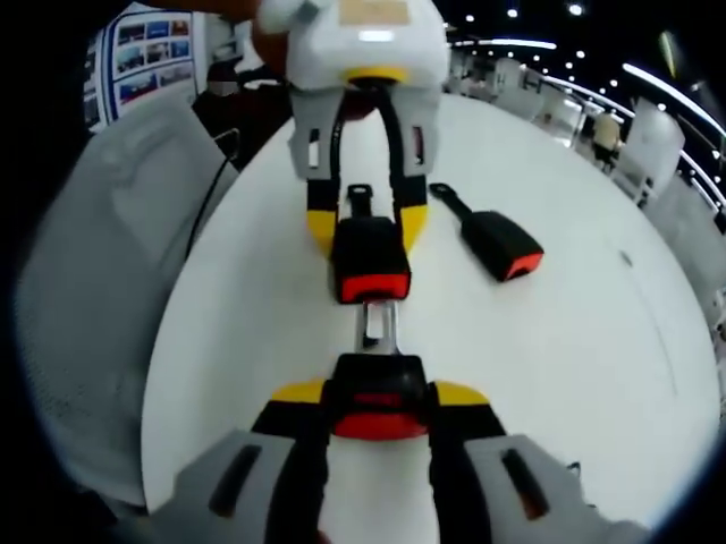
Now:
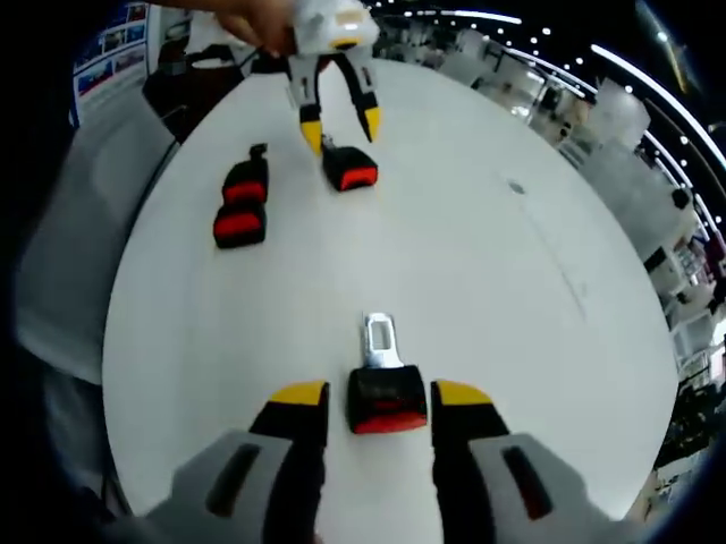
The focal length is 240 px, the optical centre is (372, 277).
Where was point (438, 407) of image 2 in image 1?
on the gripper
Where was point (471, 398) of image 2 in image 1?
on the gripper
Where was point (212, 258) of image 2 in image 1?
hidden
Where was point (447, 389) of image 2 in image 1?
on the gripper
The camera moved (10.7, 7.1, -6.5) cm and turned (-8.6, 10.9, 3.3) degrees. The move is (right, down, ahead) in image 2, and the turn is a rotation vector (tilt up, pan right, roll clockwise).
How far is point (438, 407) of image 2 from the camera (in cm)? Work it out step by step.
In image 1: it moves with the camera, so can't triangulate
Estimated depth ≈ 8.3 cm
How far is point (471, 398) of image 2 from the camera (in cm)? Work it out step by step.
In image 1: it moves with the camera, so can't triangulate
Estimated depth ≈ 8.4 cm
